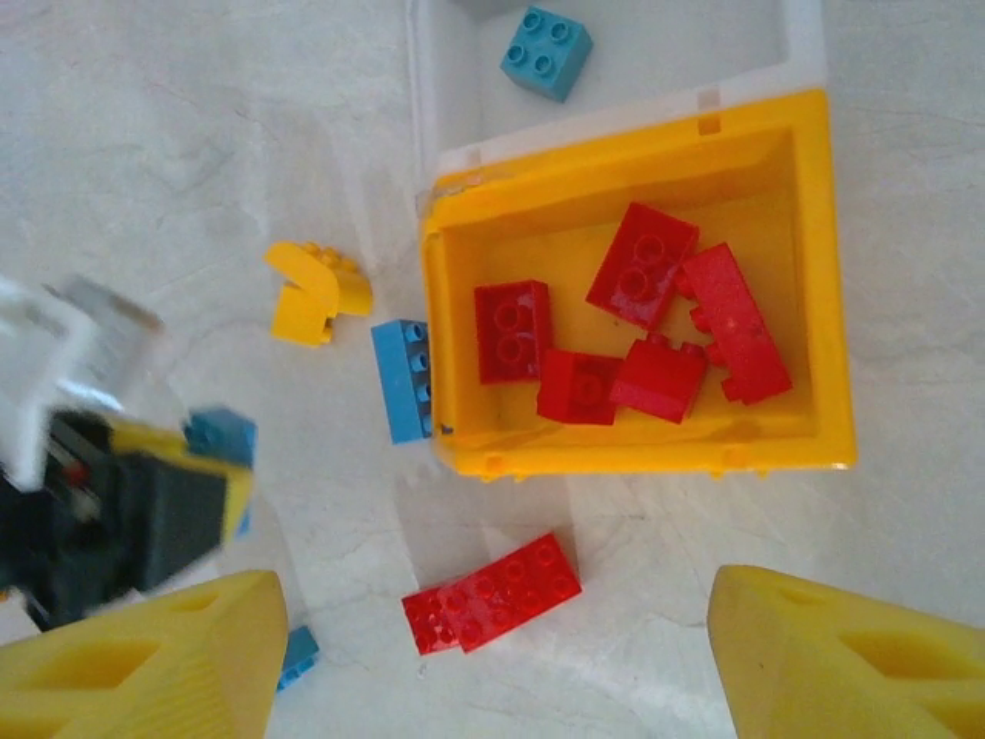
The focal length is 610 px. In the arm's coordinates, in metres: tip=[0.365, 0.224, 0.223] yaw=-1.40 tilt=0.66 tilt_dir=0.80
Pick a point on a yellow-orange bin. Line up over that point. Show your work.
Yellow-orange bin: at (831, 277)
Spot straight below the gripper: (679, 468)
Error right in the picture ≈ 0.059 m
Error up in the picture ≈ 0.069 m
Picture right, in the arm's axes = (cos(yaw), sin(yaw)) = (cos(-1.40), sin(-1.40)) = (0.170, -0.985)
Picture up, in the arm's axes = (-sin(yaw), cos(yaw)) = (0.985, 0.170)
Move = error right × picture right + error up × picture up = 0.059 × (0.170, -0.985) + 0.069 × (0.985, 0.170) = (0.078, -0.046) m
New position = tip + move = (0.365, 0.224) + (0.078, -0.046) = (0.443, 0.178) m
Length of the move = √(0.078² + (-0.046)²) = 0.091 m
Lined up before moving (within 0.02 m)? 0.091 ≥ 0.02, so no
